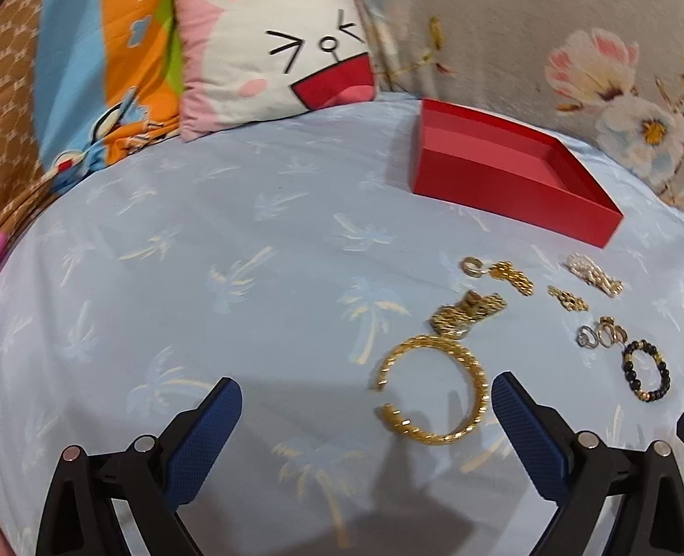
Question: How far away from the viewer does pixel <527, 345> sit in centimetres? Digits only.
Answer: 16.4

Question: Point to a pink cartoon pillow.
Answer: <274, 47>

Question: depth from camera for the empty red box
(in centimetres) Digits only.
Answer: 24.8

Question: Find the distance between pixel <100, 267> and the camera. (in centimetres) Digits only.
Answer: 18.9

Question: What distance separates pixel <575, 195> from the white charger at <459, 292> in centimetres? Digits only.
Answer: No white charger in view

